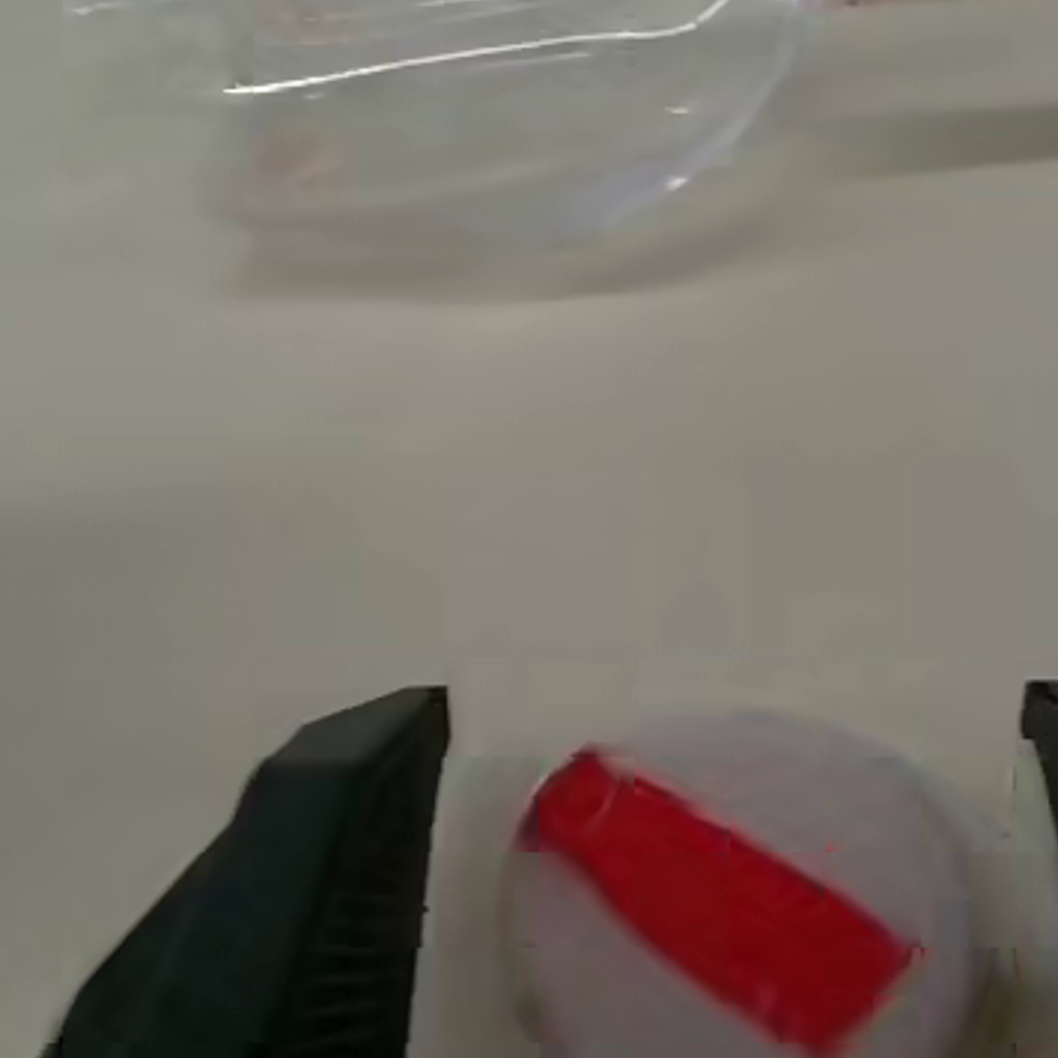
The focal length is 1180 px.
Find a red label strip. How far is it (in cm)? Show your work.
Location: (749, 928)
Edges: (543, 785), (870, 1009)
Span in pixels = √((870 - 543)² + (1009 - 785)²) = 396 px
Actual span ≈ 3.0 cm
Depth = focal length × actual span / span in pixels = 1180 × 3.0 / 396 = 8.9 cm
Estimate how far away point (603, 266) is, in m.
0.183
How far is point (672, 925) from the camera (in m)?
0.084
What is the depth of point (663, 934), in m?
0.084
